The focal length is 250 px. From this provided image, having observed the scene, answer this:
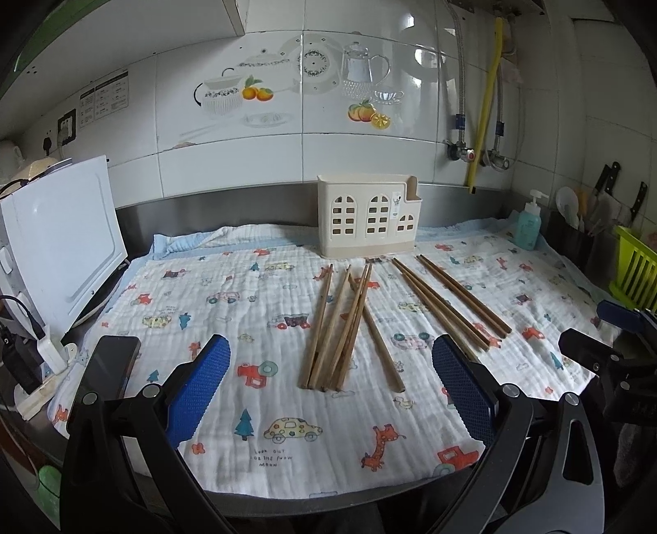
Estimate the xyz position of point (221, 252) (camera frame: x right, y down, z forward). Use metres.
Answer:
(-0.220, -0.026, 0.472)

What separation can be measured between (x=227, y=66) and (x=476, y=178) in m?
0.692

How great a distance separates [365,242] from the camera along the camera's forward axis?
0.456 m

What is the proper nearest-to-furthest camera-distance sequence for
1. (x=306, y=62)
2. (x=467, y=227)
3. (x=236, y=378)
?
(x=236, y=378) < (x=306, y=62) < (x=467, y=227)

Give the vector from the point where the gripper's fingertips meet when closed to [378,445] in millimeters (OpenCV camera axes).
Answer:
(41, 118, 43)

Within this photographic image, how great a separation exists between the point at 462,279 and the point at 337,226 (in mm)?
240

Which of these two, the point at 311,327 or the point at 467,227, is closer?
the point at 311,327

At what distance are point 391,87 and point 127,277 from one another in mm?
687

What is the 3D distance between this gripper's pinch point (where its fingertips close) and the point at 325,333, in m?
0.174

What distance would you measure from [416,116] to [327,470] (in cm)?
65.5

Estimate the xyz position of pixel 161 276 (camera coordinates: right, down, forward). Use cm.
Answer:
(-31.1, 2.0, 39.0)

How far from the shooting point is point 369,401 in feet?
0.707

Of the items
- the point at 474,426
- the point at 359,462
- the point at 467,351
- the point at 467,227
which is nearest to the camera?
the point at 474,426

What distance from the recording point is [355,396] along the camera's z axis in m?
0.221

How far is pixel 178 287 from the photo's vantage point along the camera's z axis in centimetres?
36.7

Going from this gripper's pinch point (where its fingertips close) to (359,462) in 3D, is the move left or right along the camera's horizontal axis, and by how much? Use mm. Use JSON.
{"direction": "right", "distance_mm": 23}

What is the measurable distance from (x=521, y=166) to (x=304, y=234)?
2.281 ft

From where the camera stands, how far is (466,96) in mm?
483

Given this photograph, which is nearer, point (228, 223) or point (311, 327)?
point (311, 327)

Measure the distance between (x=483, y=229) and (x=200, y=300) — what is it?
703mm

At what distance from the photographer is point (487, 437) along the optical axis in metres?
0.054

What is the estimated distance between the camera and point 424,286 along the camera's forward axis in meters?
0.375

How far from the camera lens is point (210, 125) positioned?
1.405ft

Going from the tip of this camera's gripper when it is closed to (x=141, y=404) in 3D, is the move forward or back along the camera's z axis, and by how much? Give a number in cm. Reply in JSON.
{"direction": "back", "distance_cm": 7.7}

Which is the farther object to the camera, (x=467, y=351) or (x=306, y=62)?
(x=306, y=62)

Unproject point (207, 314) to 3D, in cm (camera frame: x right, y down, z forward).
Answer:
(-17.1, 6.7, 31.7)

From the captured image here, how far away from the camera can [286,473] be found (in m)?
0.149
